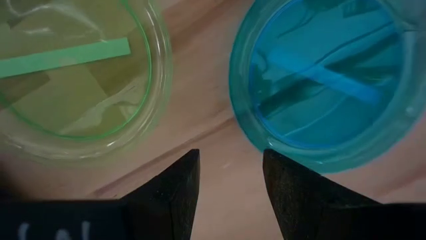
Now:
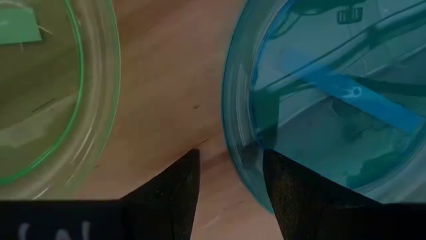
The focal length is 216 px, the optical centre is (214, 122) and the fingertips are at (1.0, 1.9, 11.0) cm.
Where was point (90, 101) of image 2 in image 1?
[154, 87]
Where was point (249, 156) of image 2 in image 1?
[249, 120]
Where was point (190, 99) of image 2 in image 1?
[211, 83]
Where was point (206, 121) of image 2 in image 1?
[221, 96]
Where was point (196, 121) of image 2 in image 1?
[215, 97]
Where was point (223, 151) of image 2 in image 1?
[233, 117]
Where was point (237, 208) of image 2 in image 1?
[243, 156]
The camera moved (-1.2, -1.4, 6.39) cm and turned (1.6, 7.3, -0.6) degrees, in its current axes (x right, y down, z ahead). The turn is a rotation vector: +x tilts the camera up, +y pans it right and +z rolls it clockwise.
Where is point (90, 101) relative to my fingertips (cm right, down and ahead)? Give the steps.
In image 1: (154, 87)
Lens distortion: small
Without the rotation = (154, 87) rotated by (-1.6, -7.3, 0.6) degrees = (124, 91)
Parallax in x = 124 - 90 = 34 px
Pixels from centre = 124 - 214 = -90 px
Depth = (focal length * move right - pixels from centre * move ahead) / parallax = (216 * (-1.2) - (-90) * 6.39) / 34 = (-259.2 - (-575.1)) / 34 = 315.9 / 34 = 9.3 cm
Right of the camera = (x - centre x) * depth / focal length = (90 - 214) * 9.3 / 216 = -5.3 cm
Down from the camera = (y - centre y) * depth / focal length = (101 - 122) * 9.3 / 216 = -0.9 cm
Offset = (right, down, depth) - fingertips = (-5.3, -0.9, 9.3) - (1.0, 1.9, 11.0) = (-6.3, -2.8, -1.7) cm
Between the fingers? no
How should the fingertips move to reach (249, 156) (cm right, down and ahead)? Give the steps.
In image 1: (249, 120)
Lens distortion: small
Without the rotation = (249, 120) rotated by (-1.6, -7.3, 0.6) degrees = (221, 126)
Parallax in y = 126 - 156 = -30 px
Pixels from centre = 126 - 122 = 4 px
Depth = (focal length * move down - pixels from centre * move ahead) / parallax = (216 * (-1.4) - 4 * 6.39) / (-30) = (-302.4 - 25.56) / (-30) = -327.96 / (-30) = 10.9 cm
Right of the camera = (x - centre x) * depth / focal length = (249 - 214) * 10.9 / 216 = 1.8 cm
Down from the camera = (y - centre y) * depth / focal length = (156 - 122) * 10.9 / 216 = 1.7 cm
Offset = (right, down, depth) - fingertips = (1.8, 1.7, 10.9) - (1.0, 1.9, 11.0) = (0.8, -0.2, -0.1) cm
Between the fingers? yes
